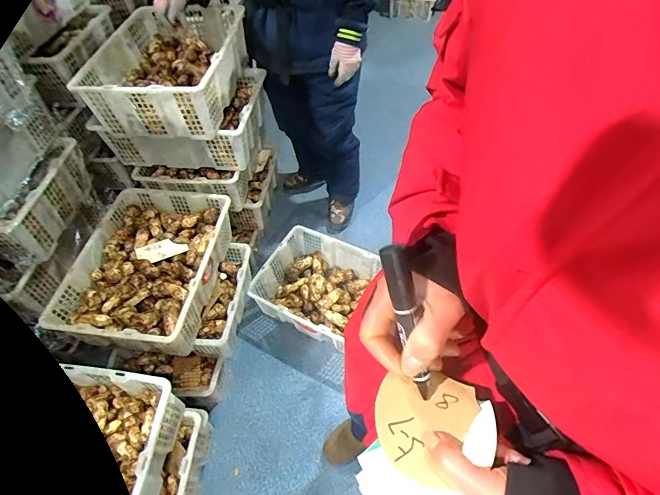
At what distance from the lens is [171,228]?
1125 mm

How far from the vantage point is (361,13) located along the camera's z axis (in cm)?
101.4

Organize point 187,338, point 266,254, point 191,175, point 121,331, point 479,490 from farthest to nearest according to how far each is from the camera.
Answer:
1. point 266,254
2. point 191,175
3. point 187,338
4. point 121,331
5. point 479,490

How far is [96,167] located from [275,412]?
989 millimetres

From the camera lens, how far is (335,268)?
1436 mm

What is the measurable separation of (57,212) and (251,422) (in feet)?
2.70

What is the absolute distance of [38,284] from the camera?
1045 mm

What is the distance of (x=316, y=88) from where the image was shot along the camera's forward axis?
1216 mm

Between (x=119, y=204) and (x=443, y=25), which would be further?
(x=119, y=204)

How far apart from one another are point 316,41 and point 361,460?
1.05 m

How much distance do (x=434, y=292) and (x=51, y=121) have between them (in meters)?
1.16

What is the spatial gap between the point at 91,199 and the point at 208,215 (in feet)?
1.21

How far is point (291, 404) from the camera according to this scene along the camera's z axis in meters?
1.23

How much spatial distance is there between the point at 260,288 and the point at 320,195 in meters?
0.51

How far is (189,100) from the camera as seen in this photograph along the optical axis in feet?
3.00

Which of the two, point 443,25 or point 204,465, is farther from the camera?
point 204,465

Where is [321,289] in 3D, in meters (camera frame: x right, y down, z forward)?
(-0.031, 0.149, 1.363)

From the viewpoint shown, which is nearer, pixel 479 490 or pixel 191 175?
pixel 479 490

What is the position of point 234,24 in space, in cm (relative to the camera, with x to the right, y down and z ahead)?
(-25.8, -60.6, 104.1)

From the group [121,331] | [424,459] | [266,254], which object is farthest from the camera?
[266,254]

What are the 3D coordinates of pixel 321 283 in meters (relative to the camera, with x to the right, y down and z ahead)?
(-0.030, 0.130, 1.368)

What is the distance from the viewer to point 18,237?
93.4 cm

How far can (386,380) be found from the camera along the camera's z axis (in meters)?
0.34
